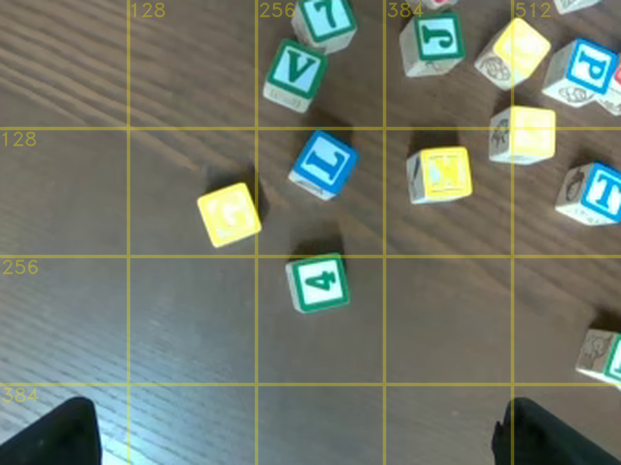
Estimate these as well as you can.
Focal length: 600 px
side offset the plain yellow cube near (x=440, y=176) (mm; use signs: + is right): 90
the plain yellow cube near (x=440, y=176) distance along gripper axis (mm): 269
